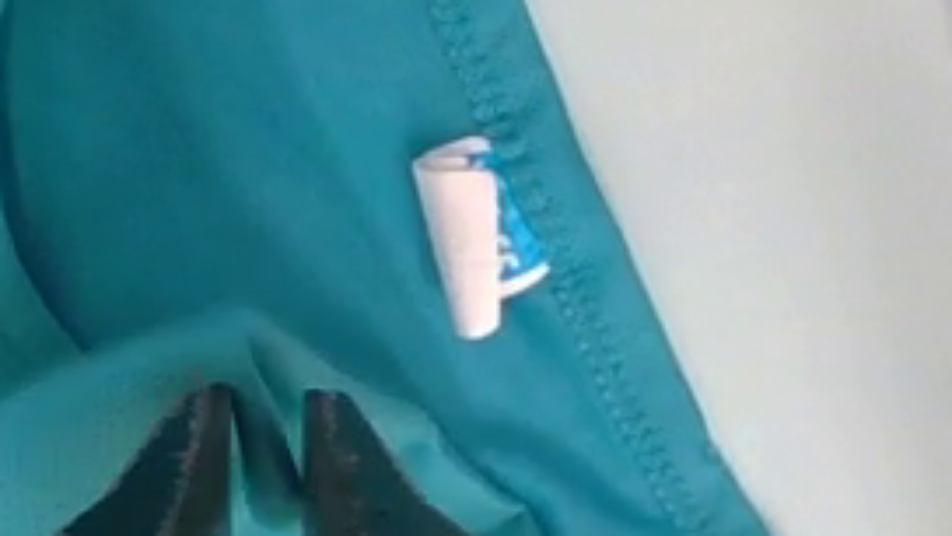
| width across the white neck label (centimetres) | 1.5 |
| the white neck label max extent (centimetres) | 2.6 |
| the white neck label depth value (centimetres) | 20.5 |
